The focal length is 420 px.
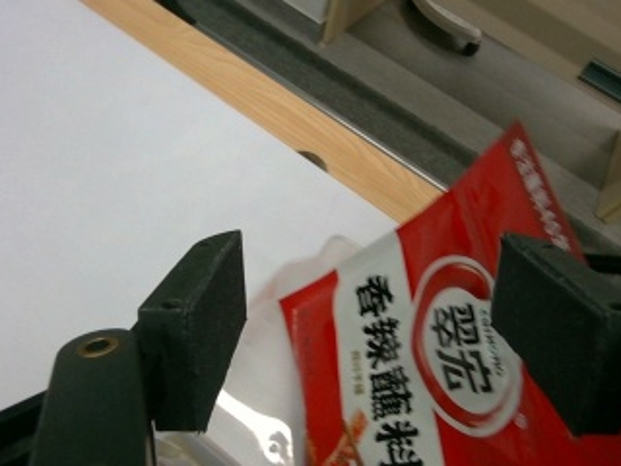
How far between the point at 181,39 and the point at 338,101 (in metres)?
0.95

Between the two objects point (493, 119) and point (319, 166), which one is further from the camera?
point (493, 119)

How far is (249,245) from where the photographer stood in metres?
0.37

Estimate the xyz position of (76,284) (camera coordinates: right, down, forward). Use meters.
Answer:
(-0.174, 0.038, 0.323)

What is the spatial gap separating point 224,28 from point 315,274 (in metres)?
1.42

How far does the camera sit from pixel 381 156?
0.48 metres

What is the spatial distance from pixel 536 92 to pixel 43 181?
1.81 metres

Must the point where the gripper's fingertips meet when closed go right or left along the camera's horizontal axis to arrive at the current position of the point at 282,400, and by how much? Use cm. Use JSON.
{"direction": "left", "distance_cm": 3.5}

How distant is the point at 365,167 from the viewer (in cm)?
46.8

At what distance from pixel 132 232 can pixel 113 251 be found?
22 millimetres

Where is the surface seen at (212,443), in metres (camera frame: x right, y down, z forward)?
(-0.065, 0.140, 0.283)

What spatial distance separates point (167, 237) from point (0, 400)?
151 mm

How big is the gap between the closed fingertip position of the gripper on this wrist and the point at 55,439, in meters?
0.08

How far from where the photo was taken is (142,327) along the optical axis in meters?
0.07

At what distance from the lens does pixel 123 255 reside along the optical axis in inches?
13.43

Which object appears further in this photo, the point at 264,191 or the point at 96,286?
the point at 264,191

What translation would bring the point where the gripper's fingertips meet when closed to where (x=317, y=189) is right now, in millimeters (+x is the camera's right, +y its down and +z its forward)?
(-8, -49, 302)

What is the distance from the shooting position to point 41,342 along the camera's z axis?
29.8 cm

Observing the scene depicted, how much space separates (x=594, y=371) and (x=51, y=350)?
12.81 inches

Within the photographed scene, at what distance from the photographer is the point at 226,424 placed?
0.29 m

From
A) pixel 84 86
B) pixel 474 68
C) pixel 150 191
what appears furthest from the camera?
pixel 474 68

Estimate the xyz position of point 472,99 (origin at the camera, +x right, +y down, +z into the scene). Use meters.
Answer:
(0.609, -0.499, 1.546)

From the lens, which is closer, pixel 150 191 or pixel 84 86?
pixel 150 191

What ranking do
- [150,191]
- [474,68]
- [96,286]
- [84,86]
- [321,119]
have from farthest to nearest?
[474,68] > [321,119] > [84,86] > [150,191] > [96,286]

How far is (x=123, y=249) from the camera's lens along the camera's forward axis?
0.34 meters

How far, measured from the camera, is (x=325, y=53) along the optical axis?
152.4 centimetres

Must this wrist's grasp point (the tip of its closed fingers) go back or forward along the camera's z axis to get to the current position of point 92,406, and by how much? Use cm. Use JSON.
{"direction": "back", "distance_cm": 5.7}
